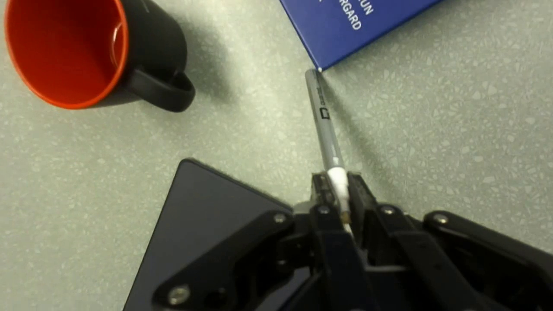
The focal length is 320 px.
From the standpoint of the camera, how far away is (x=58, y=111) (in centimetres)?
30.5

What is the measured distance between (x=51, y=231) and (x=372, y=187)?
33.1 centimetres

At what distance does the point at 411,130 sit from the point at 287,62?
105 mm

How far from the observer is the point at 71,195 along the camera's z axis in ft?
1.054

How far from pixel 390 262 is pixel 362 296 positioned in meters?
0.035

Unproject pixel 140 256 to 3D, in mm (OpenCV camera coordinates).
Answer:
(-137, 99, 315)

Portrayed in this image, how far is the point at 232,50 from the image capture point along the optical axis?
0.827 ft

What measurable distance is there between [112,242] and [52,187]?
85 millimetres

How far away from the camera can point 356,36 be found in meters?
0.194

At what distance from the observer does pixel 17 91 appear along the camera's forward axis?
12.27 inches

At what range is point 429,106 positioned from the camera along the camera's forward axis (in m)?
0.224

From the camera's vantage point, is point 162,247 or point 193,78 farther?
point 162,247

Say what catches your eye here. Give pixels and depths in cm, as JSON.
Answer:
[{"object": "pen", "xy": [330, 146], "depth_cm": 17.7}, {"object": "bench", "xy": [453, 142], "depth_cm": 22.4}]

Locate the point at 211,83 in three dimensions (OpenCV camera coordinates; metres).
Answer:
(-0.055, -0.061, 0.262)

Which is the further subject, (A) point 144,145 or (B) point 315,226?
(A) point 144,145

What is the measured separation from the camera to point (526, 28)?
0.663 feet

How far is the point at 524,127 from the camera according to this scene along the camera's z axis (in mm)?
212

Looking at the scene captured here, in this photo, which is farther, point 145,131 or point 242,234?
point 145,131
